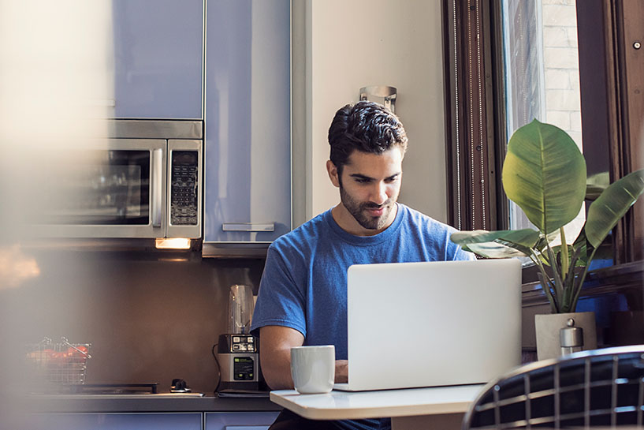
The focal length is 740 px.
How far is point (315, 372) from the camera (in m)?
1.232
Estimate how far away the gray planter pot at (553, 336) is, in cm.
123.2
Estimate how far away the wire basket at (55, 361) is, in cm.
249.2
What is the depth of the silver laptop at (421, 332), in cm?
122.9
